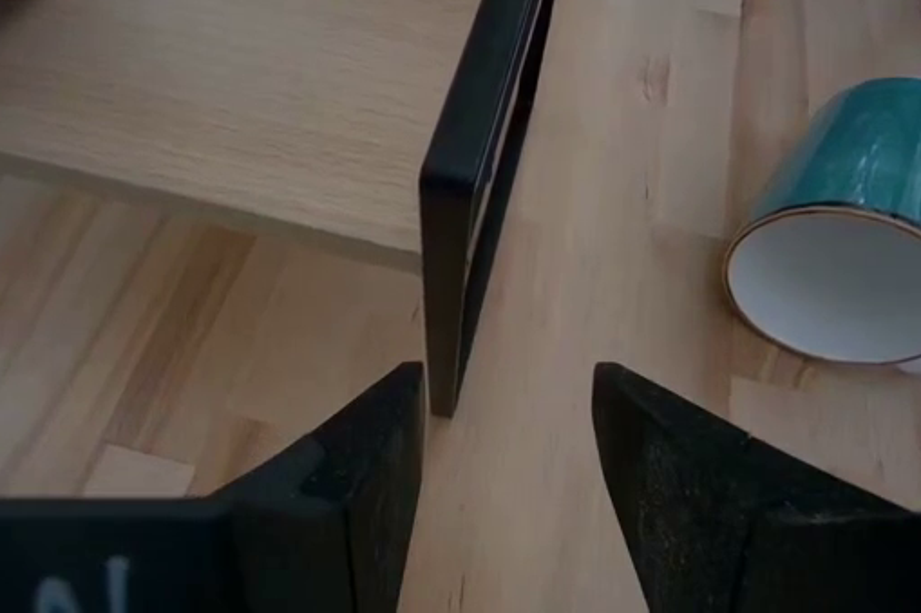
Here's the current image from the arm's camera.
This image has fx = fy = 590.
In the photo, the teal mug near 853,254 is found to the right of the gripper.
The gripper's remaining advance to be level with the teal mug near 853,254 is 13.9 cm.
